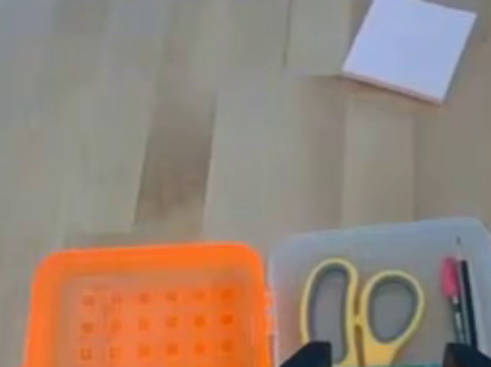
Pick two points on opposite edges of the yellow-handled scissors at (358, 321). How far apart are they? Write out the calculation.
Physical size ~ 5.2 cm
Edges: (350, 365), (367, 281)
Size in pixels = sqrt((367 - 350)**2 + (365 - 281)**2) = 86 px
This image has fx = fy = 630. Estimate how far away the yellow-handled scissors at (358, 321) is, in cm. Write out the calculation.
Distance from the camera = focal length * physical size / size in pixels = 630 * 5.2 / 86 = 38.1 cm
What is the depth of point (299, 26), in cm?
46.6
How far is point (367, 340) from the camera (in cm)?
37.2
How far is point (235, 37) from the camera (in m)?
0.467
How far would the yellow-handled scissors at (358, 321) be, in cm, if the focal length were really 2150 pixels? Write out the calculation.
Distance from the camera = focal length * physical size / size in pixels = 2150 * 5.2 / 86 = 130.0 cm
